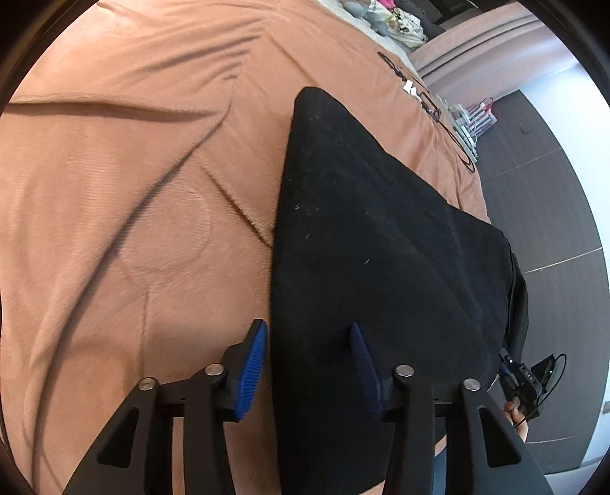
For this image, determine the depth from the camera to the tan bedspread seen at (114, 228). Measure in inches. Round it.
3 in

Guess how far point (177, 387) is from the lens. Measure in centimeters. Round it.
6 cm

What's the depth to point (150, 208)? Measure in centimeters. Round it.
10 cm

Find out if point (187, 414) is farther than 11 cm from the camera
no

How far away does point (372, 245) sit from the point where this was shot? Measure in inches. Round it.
6 in

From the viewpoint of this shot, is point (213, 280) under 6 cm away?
no

